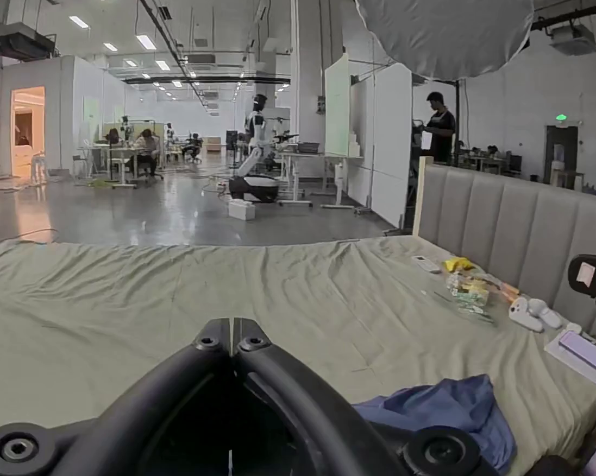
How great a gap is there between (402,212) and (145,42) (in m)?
7.017

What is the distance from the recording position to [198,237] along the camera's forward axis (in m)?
2.810

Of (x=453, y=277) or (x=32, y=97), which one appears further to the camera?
(x=32, y=97)

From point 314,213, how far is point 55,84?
654.0 centimetres

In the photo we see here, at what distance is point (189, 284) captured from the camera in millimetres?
906

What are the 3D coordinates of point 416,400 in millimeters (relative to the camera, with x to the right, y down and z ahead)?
(224, 295, 502)

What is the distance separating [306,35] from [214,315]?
255.09 inches

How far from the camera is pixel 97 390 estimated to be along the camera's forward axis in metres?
0.443

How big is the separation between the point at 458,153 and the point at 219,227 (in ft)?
7.614

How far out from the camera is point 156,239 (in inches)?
105.36

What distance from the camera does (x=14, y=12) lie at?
3.519 meters

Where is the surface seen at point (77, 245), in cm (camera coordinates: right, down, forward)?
(-90.5, 6.3, 106.7)

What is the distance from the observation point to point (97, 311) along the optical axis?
0.671 m

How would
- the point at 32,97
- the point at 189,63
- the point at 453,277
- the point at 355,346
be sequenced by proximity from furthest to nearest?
1. the point at 189,63
2. the point at 32,97
3. the point at 453,277
4. the point at 355,346

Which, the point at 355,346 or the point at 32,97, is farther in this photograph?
the point at 32,97

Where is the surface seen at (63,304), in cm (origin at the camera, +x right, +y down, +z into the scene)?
(-61.0, 20.7, 65.9)

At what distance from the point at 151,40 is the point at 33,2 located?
10.738 ft

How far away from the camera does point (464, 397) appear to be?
48.1cm

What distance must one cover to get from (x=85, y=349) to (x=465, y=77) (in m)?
1.797

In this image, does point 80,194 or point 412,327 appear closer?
point 412,327

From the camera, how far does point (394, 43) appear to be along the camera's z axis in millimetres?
1277

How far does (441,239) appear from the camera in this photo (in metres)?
1.314

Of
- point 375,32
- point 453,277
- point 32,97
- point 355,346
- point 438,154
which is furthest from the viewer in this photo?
point 32,97
